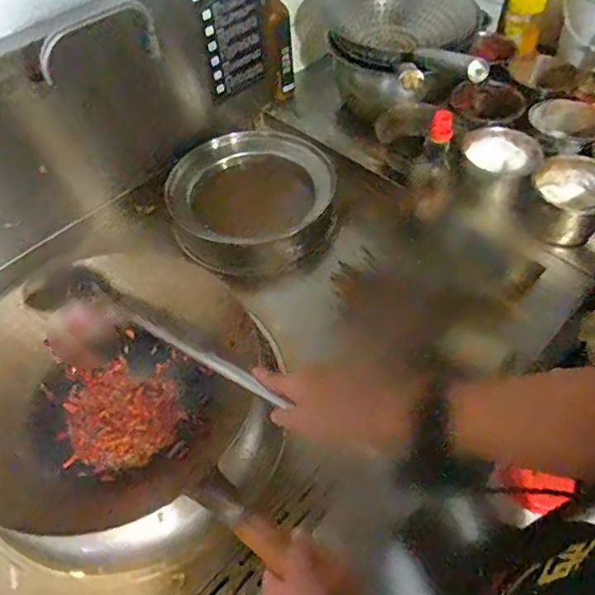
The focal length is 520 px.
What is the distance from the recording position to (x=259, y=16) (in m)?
1.029

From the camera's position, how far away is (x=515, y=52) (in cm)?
113.6

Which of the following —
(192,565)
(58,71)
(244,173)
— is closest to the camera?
(192,565)

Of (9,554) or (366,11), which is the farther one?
(366,11)

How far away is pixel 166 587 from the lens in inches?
25.49

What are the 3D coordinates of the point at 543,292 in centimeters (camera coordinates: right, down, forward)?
(42.4, -0.9, 90.0)

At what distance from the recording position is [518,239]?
90.9 cm

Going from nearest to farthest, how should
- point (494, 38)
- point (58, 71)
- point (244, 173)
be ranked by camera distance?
point (58, 71) → point (244, 173) → point (494, 38)

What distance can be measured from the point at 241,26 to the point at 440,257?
0.588m

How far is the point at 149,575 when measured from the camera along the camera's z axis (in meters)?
0.655

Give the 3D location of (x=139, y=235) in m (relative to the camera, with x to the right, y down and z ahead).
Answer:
(-0.293, -0.116, 0.968)

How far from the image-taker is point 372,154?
1080 mm

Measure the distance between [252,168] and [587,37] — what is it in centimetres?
78.2

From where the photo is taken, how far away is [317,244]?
3.270ft

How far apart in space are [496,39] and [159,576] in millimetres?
1279

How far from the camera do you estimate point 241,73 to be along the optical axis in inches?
42.54

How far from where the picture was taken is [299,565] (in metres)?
0.452

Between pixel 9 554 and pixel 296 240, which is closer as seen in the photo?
pixel 9 554

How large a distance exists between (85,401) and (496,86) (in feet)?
3.216

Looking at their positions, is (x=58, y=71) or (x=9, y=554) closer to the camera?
(x=9, y=554)

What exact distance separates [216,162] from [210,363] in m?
0.522

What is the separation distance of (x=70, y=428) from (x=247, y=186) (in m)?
0.560

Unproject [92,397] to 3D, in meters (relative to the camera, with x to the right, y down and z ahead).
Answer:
(-0.300, 0.146, 0.766)
